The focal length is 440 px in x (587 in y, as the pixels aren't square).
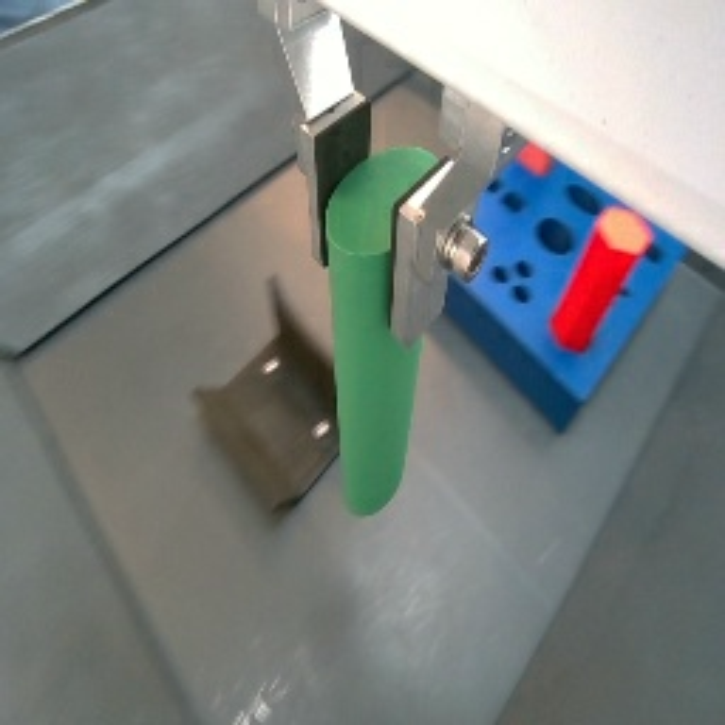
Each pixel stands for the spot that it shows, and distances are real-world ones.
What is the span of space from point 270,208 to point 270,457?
0.27m

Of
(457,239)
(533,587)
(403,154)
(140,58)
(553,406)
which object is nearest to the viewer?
(457,239)

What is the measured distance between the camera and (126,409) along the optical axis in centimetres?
44.3

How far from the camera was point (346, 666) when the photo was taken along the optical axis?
352 mm

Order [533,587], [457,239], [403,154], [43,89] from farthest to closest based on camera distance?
[43,89] → [533,587] → [403,154] → [457,239]

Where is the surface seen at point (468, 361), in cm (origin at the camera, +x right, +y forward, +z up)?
(12.3, 47.6, 0.1)

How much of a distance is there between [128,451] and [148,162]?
0.26 meters

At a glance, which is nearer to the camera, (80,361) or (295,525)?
(295,525)

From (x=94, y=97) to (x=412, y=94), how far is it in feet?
1.41

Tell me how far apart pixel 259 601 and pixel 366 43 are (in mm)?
591

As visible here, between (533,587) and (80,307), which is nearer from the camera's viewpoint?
(533,587)

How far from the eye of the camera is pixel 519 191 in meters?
0.52

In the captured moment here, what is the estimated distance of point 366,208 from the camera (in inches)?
5.20

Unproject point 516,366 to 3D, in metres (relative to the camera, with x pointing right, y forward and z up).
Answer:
(0.165, 0.448, -0.003)

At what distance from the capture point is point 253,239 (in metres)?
0.54

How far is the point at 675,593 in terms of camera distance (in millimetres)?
323

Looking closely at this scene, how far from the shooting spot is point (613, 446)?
0.44m

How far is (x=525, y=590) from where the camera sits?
0.38 metres

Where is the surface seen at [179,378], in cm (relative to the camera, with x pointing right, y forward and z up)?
(-18.2, 46.0, -1.2)

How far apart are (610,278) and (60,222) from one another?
21.48 inches

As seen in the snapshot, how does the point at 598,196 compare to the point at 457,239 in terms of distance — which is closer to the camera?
the point at 457,239

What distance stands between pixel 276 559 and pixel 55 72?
44.9 centimetres

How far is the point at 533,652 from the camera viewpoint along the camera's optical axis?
359 millimetres
